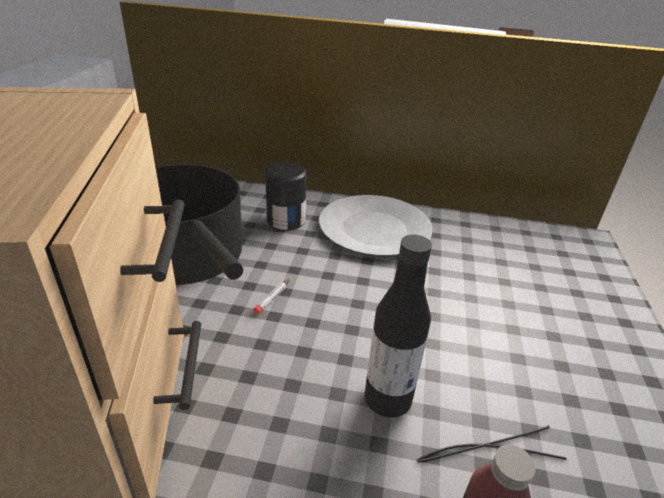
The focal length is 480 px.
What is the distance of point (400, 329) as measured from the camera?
49.0 cm

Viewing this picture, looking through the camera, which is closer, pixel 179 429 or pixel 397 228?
pixel 179 429

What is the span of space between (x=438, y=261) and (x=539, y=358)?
24.1 cm

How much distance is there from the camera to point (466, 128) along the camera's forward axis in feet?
3.213

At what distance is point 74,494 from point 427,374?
412 millimetres

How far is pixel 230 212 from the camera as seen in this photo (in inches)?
29.16

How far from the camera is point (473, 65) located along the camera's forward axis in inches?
35.87

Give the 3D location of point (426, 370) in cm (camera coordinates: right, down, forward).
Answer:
(12.5, 16.1, 63.2)

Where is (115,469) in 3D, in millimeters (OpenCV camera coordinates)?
(-174, 178, 385)

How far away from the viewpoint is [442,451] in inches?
21.05

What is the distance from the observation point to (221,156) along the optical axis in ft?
3.689

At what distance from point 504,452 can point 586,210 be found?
2.661 feet

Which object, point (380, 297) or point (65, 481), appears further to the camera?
point (380, 297)

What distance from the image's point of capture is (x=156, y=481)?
0.469m

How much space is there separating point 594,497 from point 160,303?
19.74 inches

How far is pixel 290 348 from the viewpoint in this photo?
65.2 cm

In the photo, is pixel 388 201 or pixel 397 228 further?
pixel 388 201
